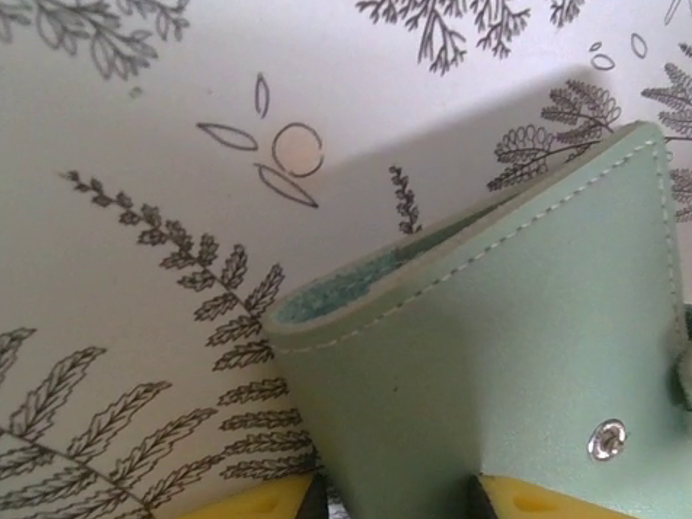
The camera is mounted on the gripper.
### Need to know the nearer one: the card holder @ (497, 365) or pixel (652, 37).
The card holder @ (497, 365).

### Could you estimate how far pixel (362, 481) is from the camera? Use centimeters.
8.2 cm.

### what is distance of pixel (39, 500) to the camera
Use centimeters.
7.3 cm.

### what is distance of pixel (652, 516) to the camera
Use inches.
4.4 in.

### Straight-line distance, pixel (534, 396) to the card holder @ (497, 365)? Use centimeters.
1.0 cm.

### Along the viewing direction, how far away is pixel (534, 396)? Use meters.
0.089 m.

